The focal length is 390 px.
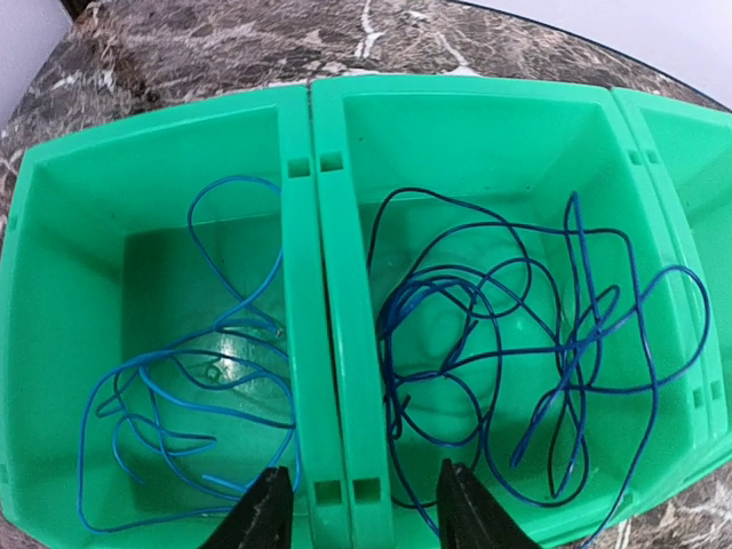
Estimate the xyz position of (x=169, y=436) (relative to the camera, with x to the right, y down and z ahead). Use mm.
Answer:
(-88, 75, 160)

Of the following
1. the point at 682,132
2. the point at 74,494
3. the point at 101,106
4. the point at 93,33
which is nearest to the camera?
the point at 74,494

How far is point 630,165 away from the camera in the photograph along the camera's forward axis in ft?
0.378

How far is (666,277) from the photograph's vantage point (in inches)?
4.08

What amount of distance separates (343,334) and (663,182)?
12.9cm

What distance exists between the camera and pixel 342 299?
99 mm

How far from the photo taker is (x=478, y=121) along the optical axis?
0.135 meters

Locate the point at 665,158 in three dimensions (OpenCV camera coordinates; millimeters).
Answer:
(164, -63, 158)

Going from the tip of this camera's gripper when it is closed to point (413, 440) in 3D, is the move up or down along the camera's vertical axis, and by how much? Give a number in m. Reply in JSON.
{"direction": "down", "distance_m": 0.019}

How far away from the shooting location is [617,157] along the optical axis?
121 mm

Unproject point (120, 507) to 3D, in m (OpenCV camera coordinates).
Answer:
(-0.109, 0.107, 0.137)

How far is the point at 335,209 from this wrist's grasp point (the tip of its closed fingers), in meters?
0.074

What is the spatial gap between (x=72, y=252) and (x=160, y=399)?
7.9 cm

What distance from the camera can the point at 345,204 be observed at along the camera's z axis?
106mm

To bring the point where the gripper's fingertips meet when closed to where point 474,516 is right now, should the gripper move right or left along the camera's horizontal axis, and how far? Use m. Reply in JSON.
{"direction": "right", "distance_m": 0.022}

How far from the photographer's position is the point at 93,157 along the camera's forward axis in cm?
12.0

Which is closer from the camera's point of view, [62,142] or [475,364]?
[62,142]

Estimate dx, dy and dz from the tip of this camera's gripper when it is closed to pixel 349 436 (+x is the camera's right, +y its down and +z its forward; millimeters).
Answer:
(-4, -15, -3)

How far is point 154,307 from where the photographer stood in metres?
0.176

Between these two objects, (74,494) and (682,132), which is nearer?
(74,494)

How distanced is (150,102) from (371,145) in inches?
6.73

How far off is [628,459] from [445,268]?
0.119m

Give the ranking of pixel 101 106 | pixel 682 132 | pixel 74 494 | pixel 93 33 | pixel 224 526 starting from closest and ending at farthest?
pixel 224 526 → pixel 74 494 → pixel 682 132 → pixel 101 106 → pixel 93 33

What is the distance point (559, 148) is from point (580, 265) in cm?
5.3

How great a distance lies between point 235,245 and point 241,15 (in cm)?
19.0

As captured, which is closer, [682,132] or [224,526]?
[224,526]

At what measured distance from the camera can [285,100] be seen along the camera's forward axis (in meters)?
0.118
